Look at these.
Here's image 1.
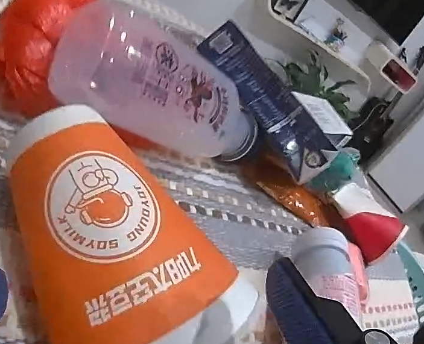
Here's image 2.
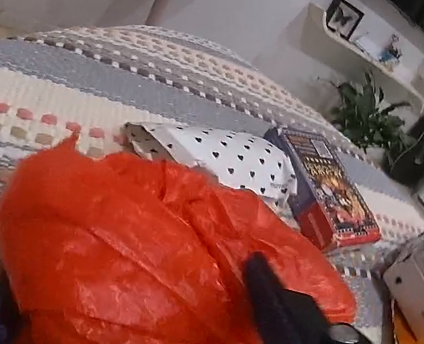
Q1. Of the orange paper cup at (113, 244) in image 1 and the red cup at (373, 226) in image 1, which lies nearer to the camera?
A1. The orange paper cup

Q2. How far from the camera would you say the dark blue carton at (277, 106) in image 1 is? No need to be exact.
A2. 27 cm

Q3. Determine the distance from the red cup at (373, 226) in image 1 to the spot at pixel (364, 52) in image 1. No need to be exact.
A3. 225 cm

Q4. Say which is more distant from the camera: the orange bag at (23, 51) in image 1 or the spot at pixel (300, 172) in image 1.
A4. The spot at pixel (300, 172) in image 1

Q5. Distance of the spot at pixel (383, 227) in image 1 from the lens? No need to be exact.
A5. 30 cm

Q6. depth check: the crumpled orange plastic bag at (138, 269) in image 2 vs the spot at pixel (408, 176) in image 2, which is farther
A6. The spot at pixel (408, 176) in image 2

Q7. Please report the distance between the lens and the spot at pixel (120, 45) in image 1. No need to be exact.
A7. 17 cm

